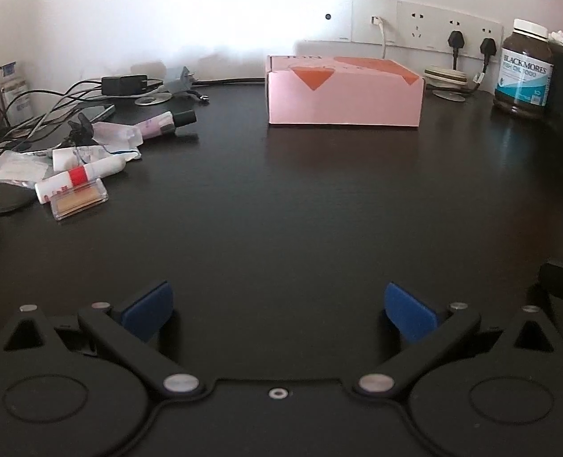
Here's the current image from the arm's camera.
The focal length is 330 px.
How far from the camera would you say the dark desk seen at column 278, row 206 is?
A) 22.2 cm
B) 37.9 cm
A)
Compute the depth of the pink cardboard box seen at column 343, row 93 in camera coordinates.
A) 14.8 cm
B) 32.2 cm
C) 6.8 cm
B)
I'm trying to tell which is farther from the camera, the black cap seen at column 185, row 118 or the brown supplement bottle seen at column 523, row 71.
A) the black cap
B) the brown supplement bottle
B)
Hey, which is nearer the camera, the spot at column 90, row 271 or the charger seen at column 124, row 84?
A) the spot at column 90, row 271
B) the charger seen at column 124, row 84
A)
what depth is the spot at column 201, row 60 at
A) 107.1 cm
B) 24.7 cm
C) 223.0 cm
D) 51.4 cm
D)
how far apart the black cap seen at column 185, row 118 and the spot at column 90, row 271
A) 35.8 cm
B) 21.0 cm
B)
